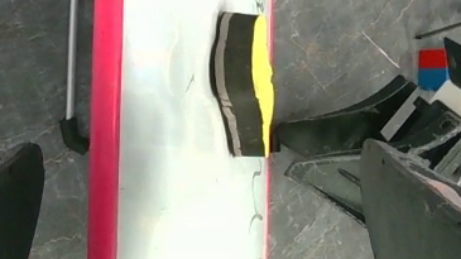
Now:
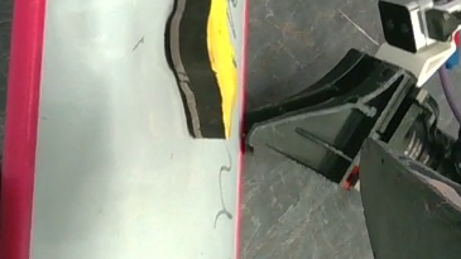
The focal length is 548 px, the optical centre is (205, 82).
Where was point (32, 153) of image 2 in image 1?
moved
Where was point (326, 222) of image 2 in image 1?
[340, 243]
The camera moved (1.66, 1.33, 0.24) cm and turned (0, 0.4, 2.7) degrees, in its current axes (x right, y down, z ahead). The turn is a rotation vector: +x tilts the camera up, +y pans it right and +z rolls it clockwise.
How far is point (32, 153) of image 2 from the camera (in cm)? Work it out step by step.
In image 1: it moved, so can't triangulate
Estimated depth: about 12.1 cm
